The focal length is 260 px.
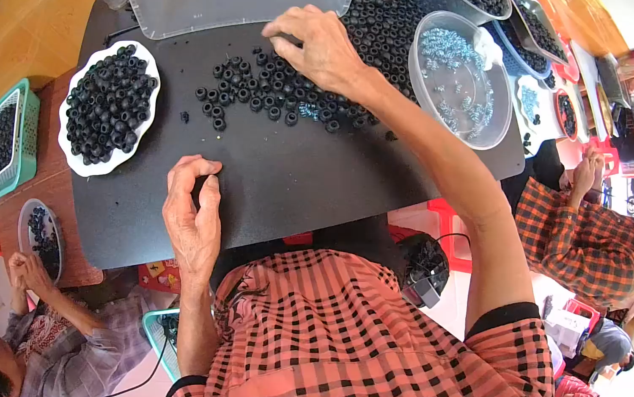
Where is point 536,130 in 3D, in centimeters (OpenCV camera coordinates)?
(62.8, -19.2, 53.3)

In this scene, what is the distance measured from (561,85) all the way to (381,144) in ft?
2.972

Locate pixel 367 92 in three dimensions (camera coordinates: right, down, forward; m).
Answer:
(0.051, -0.107, 0.245)

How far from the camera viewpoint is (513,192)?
66.7cm

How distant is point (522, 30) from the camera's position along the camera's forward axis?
344 mm

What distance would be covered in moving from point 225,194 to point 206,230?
73 mm

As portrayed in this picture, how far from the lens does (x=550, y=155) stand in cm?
61.3

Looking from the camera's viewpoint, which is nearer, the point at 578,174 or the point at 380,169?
the point at 380,169

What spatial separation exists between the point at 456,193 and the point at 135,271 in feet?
3.441

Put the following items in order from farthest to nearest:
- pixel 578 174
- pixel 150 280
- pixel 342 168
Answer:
pixel 150 280 > pixel 578 174 > pixel 342 168

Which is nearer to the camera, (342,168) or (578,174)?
(342,168)

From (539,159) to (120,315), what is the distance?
145.4 cm

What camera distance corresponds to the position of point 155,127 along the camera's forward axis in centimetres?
27.5

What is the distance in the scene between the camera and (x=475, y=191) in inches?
9.53

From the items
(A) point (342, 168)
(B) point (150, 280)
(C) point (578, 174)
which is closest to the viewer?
(A) point (342, 168)

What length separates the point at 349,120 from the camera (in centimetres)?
32.1

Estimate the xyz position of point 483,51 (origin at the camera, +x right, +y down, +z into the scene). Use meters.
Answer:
(0.307, -0.274, 0.354)

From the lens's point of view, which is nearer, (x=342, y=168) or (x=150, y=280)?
(x=342, y=168)

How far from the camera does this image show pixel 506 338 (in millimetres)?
156

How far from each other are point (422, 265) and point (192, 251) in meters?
0.698

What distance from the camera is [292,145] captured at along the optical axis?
31.5 centimetres

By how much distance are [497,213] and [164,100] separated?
1.382 feet

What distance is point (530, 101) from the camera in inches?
20.81
